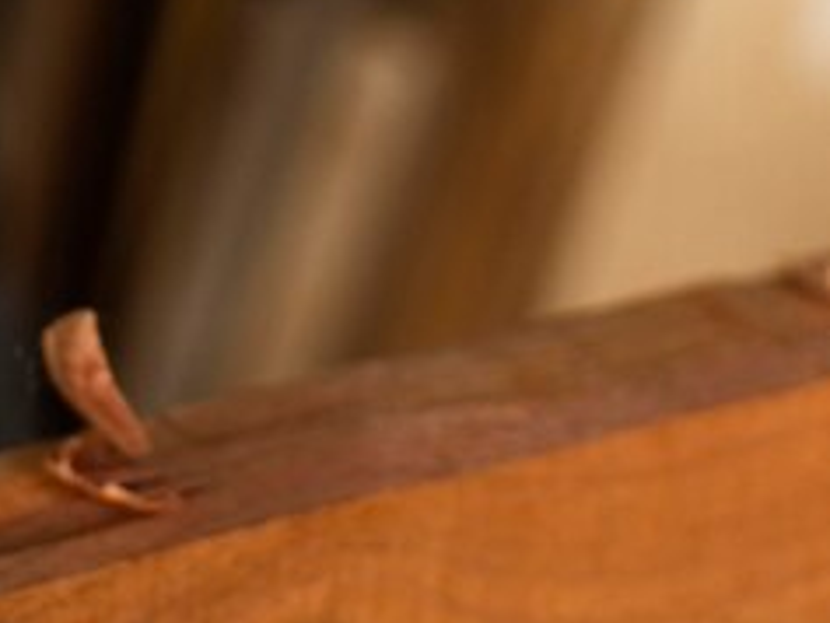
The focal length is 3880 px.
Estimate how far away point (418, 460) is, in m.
0.421
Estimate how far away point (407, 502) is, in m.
0.416
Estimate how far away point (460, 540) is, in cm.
42.1
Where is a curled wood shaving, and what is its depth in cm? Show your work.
Pixel: (103, 425)
Edges: (61, 320), (134, 512)
Apparent span = sqrt((134 - 61)**2 + (512 - 320)**2) = 205 px
Physical span ~ 2.2 cm
Distance = focal length * physical span / apparent span = 3880 * 2.2 / 205 = 41.6 cm
